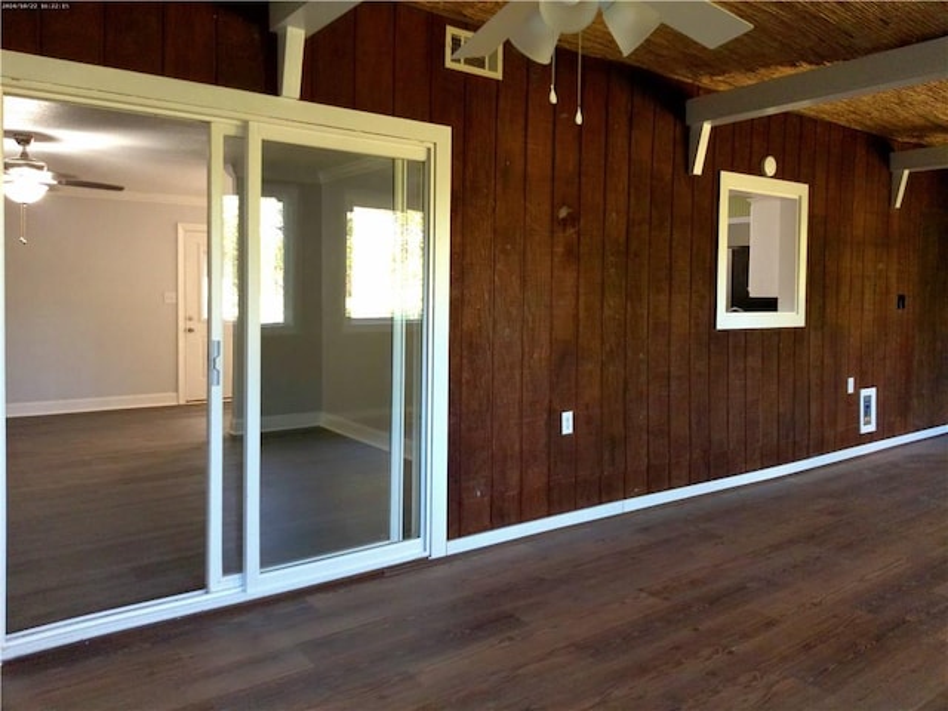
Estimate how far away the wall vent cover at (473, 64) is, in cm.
347.7
